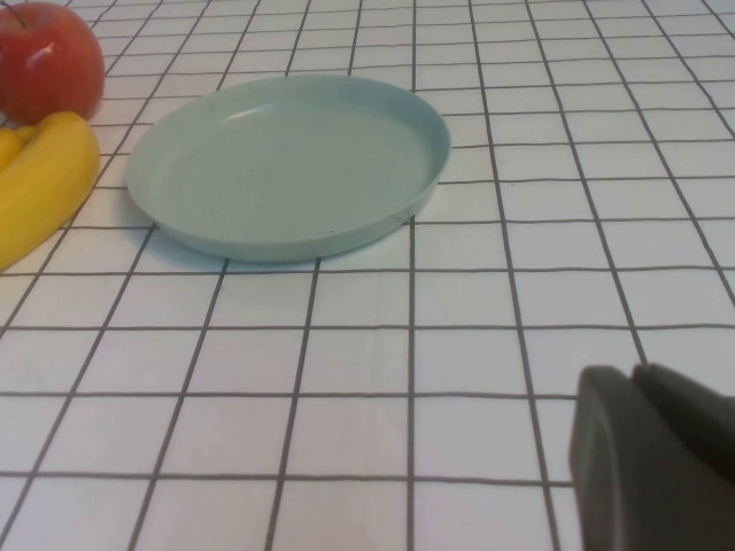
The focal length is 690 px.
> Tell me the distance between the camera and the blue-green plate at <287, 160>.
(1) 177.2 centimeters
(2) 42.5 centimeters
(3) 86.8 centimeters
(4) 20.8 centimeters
(2)
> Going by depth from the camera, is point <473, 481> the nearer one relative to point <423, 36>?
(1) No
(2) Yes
(2)
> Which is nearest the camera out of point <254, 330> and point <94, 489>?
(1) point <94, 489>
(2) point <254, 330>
(1)
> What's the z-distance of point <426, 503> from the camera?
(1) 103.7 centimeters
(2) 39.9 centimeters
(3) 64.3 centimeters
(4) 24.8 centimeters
(4)
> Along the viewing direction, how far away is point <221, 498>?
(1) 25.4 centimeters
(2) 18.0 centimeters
(1)
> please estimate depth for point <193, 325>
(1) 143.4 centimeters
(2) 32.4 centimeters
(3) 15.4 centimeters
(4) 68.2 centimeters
(2)
